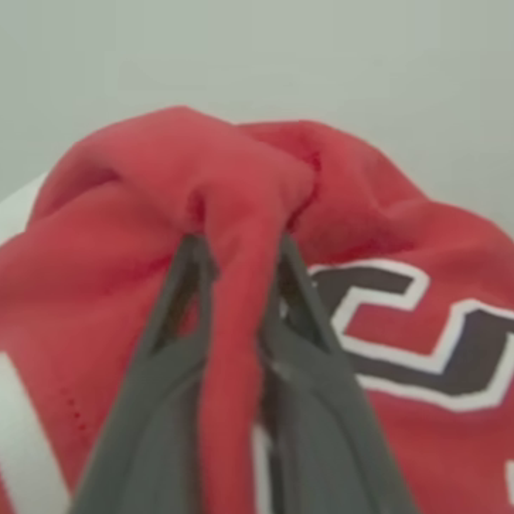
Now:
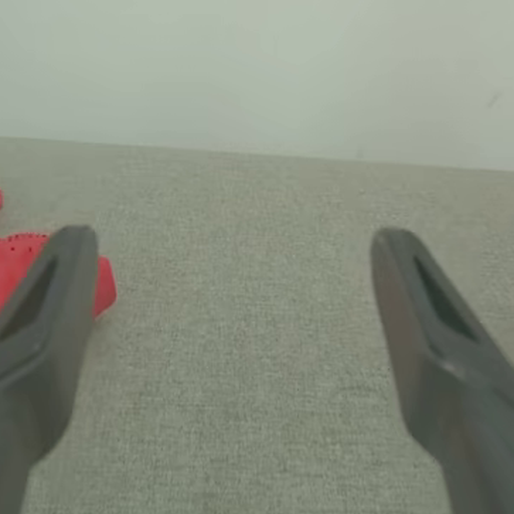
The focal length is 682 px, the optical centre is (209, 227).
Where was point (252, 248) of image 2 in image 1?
out of view
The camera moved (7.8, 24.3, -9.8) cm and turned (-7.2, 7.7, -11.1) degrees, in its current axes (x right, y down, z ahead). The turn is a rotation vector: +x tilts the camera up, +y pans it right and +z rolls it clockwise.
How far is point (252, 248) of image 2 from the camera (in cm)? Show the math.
In image 1: out of view, so can't triangulate
Depth by eye ≈ 36.7 cm
